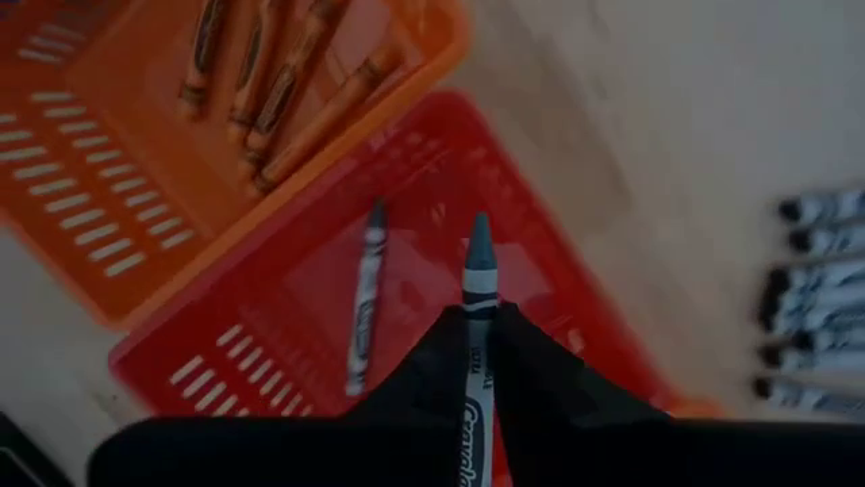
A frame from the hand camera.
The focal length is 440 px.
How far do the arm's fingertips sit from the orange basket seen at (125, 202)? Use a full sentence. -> The straight-line distance between the gripper tips and the orange basket seen at (125, 202) is 6.0 inches.
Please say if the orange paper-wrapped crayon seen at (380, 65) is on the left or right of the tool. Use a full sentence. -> To grasp the orange paper-wrapped crayon seen at (380, 65), the jaws have to slide left.
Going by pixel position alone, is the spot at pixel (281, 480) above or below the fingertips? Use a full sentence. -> The spot at pixel (281, 480) appears below the fingertips in the picture.
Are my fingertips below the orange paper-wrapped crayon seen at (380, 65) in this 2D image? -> Yes.
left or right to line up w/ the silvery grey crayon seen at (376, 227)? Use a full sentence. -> To grasp the silvery grey crayon seen at (376, 227), the jaws have to slide left.
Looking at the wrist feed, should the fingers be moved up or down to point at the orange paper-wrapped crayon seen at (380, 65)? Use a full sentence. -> To face the orange paper-wrapped crayon seen at (380, 65) head-on, the arm should shift in its camera frame up.
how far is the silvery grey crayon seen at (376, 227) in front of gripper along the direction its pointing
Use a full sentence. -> Along the gripper's pointing direction, the silvery grey crayon seen at (376, 227) lies ahead of the fingertips by 2.8 inches.
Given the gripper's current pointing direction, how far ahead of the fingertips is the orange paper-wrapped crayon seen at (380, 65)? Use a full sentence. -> Along where the gripper points, the separation between its tips and the orange paper-wrapped crayon seen at (380, 65) is 3.1 inches.
